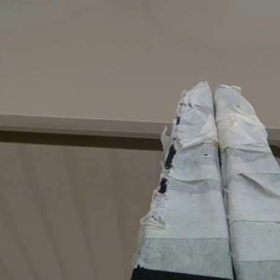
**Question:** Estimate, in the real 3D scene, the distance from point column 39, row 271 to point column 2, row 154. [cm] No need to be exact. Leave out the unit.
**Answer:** 25

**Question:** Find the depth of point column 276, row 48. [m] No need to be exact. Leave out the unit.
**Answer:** 0.43

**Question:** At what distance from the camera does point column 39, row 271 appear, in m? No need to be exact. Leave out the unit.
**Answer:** 0.59

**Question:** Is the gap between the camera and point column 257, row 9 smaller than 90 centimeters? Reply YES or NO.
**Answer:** YES

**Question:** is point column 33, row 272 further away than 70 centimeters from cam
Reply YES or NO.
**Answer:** NO

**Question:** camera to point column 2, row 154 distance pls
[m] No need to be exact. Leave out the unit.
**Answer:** 0.41

